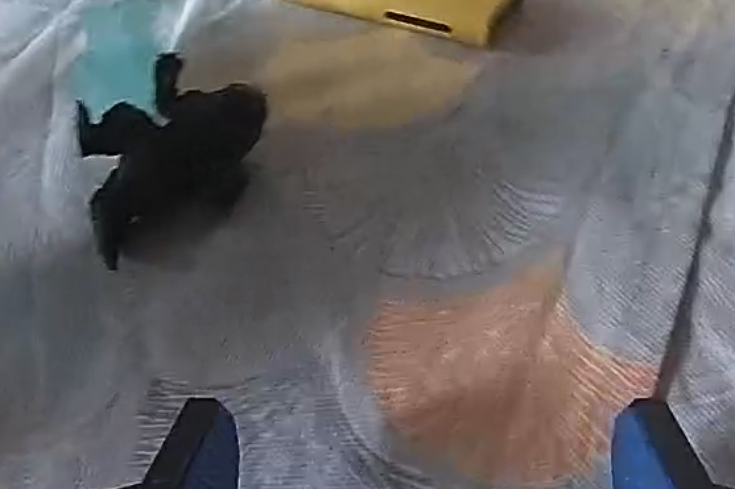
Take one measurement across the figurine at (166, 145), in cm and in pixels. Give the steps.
True size ≈ 3.9 cm
Endpoints: (109, 175), (264, 96)
Apparent size = √((264 - 109)² + (175 - 96)²) = 174 px
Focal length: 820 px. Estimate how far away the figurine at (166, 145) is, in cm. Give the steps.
Distance = focal length × true size / apparent size = 820 × 3.9 / 174 = 18.4 cm
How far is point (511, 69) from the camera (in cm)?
19.9
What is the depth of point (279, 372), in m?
0.15
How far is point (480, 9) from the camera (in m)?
0.20
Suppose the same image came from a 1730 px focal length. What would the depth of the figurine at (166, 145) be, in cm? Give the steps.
Distance = focal length × true size / apparent size = 1730 × 3.9 / 174 = 38.8 cm
